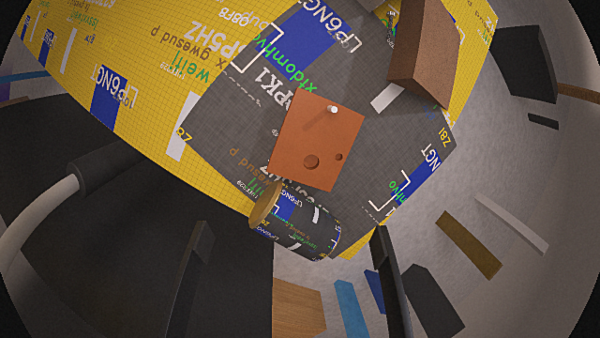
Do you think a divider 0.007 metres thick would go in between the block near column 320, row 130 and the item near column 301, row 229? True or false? False.
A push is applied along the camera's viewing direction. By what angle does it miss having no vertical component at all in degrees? 69
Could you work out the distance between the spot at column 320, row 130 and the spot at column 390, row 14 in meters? 0.198
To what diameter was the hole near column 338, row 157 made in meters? 0.010
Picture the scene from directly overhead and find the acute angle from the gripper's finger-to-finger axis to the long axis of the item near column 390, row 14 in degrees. 81
